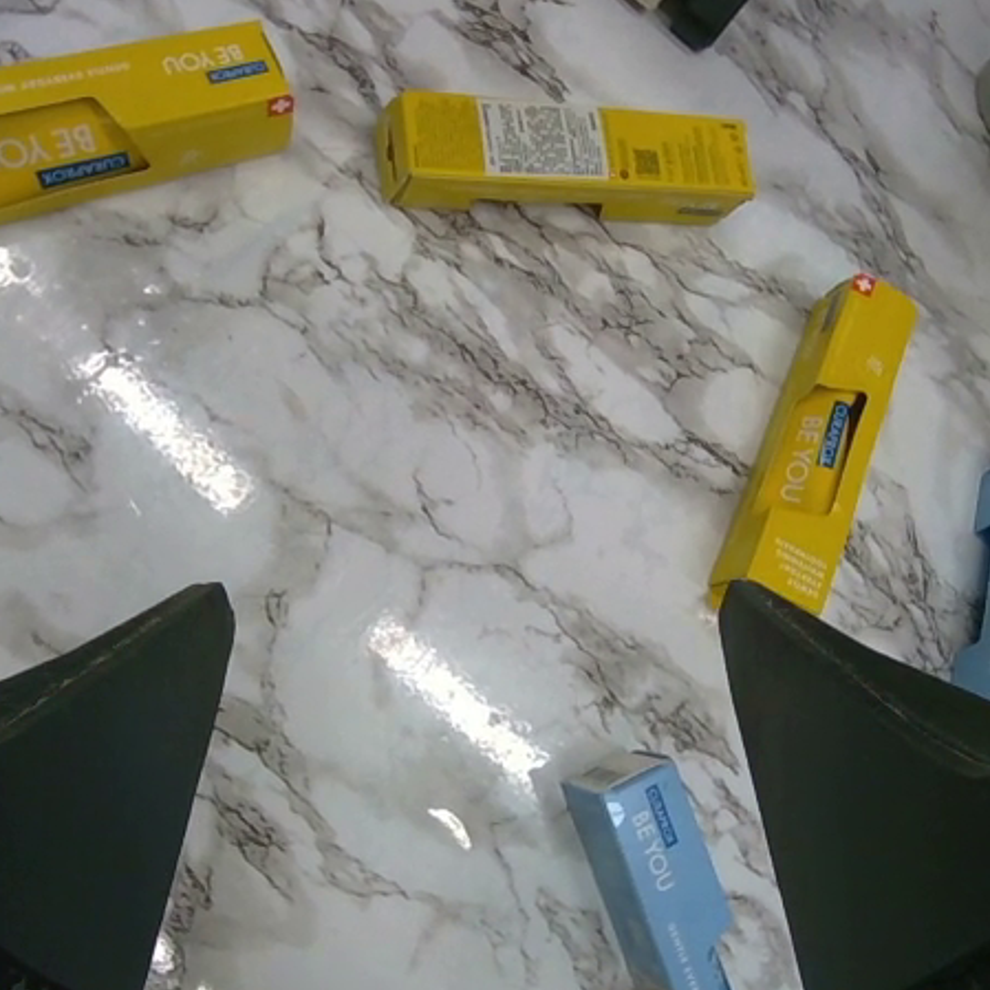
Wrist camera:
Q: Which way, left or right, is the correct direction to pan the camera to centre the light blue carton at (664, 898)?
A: Right
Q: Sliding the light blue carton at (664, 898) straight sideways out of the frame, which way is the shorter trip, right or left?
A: Right
